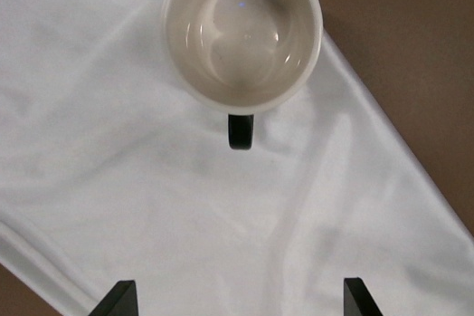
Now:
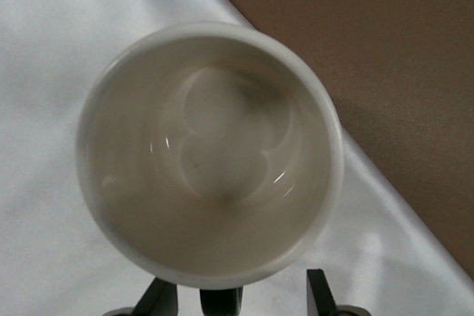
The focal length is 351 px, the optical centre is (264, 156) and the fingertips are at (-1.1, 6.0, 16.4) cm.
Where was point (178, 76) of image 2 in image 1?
out of view
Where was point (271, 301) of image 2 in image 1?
[270, 163]
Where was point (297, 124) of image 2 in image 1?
[294, 30]
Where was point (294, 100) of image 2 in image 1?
[294, 11]
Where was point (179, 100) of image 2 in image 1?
[210, 8]
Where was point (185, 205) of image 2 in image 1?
[213, 84]
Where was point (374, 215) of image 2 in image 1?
[345, 100]
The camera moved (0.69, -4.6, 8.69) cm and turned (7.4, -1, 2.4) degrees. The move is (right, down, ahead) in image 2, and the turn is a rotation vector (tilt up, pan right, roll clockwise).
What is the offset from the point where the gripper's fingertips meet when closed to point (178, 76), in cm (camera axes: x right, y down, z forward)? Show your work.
In image 1: out of view, so can't triangulate
Estimated depth ≈ 18.0 cm
Right of the camera = (x - centre x) * depth / focal length = (178 - 264) * 18.0 / 351 = -4.4 cm
Down from the camera = (y - centre y) * depth / focal length = (76 - 156) * 18.0 / 351 = -4.1 cm
Offset = (right, down, depth) - fingertips = (-4.4, -4.1, 18.0) - (-1.1, 6.0, 16.4) = (-3.3, -10.1, 1.6) cm
Between the fingers? no
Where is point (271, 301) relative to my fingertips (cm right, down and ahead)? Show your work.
In image 1: (270, 163)
Lens distortion: small
Without the rotation = (270, 163) rotated by (-7.4, 1, -2.4) degrees = (277, 208)
Parallax in y = 208 - 301 = -93 px
Pixels from centre = 208 - 156 = 52 px
Depth = (focal length * move down - pixels from centre * move ahead) / parallax = (351 * (-4.6) - 52 * 8.69) / (-93) = (-1614.6 - 451.88) / (-93) = -2066.48 / (-93) = 22.2 cm
Right of the camera = (x - centre x) * depth / focal length = (271 - 264) * 22.2 / 351 = 0.4 cm
Down from the camera = (y - centre y) * depth / focal length = (301 - 156) * 22.2 / 351 = 9.2 cm
Offset = (right, down, depth) - fingertips = (0.4, 9.2, 22.2) - (-1.1, 6.0, 16.4) = (1.5, 3.2, 5.8) cm
Between the fingers? no
